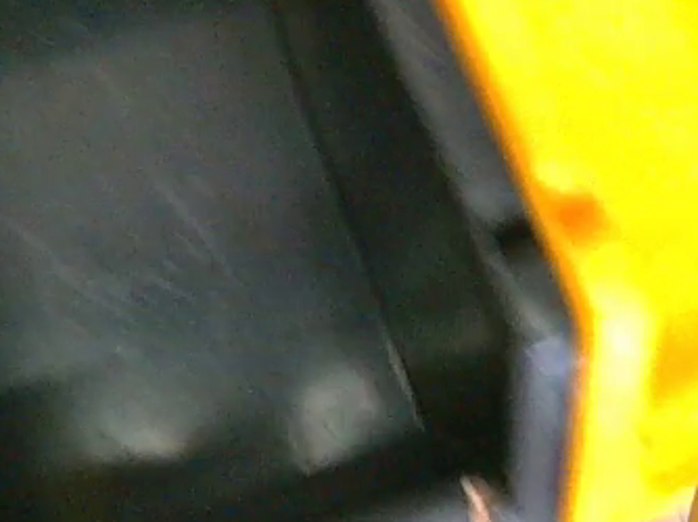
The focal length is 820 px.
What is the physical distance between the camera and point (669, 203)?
0.204 metres

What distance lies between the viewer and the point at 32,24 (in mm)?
188

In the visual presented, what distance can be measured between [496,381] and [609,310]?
0.023 m

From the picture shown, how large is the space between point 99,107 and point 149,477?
0.284 ft

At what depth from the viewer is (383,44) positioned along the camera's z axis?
0.123 m

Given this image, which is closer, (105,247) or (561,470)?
(561,470)

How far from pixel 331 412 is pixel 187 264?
4.8cm

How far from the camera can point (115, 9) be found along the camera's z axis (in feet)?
0.630

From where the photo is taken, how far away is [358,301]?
192 millimetres

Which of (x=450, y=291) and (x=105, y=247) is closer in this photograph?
(x=450, y=291)

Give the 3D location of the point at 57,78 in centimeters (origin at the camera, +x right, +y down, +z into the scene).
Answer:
(-7.0, -4.4, 18.8)

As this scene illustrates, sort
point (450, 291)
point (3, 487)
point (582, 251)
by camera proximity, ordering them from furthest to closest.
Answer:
point (3, 487)
point (450, 291)
point (582, 251)

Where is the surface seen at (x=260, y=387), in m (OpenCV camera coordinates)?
(-0.021, 0.029, 0.187)

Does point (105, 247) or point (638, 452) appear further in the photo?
point (105, 247)

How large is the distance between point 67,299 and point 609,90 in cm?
14.0

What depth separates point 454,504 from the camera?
0.484 feet

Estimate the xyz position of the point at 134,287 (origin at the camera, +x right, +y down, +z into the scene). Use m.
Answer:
(-0.050, 0.006, 0.186)

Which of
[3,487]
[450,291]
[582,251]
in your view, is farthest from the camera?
[3,487]

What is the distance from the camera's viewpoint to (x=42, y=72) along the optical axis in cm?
18.8

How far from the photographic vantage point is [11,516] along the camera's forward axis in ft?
0.573

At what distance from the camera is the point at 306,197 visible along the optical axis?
0.193 meters

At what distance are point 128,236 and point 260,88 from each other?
0.048 m

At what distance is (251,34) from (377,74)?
7.5 cm
